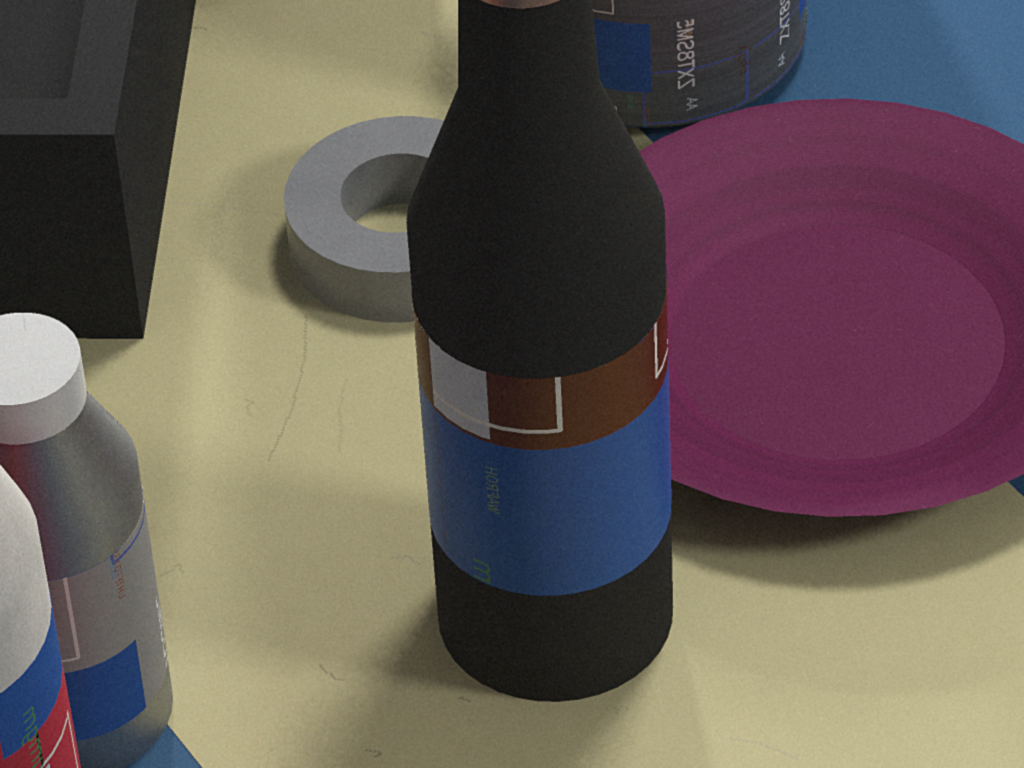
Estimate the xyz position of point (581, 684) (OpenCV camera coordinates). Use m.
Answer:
(0.017, 0.075, 1.060)

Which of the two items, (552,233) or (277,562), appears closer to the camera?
(552,233)

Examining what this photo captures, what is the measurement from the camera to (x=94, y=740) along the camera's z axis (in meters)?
1.043

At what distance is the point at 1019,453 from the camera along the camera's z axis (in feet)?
3.586

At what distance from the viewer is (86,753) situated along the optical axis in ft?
3.430

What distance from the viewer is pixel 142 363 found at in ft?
3.785

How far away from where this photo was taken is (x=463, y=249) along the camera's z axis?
0.965 m

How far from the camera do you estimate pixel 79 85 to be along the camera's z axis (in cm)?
112.1

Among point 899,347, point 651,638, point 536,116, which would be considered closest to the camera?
point 536,116

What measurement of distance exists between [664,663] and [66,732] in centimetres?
17.9

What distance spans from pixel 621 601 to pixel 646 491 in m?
0.034

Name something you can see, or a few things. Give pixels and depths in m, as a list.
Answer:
- plate (843, 306): 1.152 m

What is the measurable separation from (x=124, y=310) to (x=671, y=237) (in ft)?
0.493

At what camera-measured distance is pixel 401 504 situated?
1113 mm

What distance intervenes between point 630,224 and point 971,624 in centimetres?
17.0

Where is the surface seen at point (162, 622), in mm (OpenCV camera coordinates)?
(-86, 59, 1053)

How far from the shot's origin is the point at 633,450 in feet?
3.318

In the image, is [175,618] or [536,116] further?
[175,618]
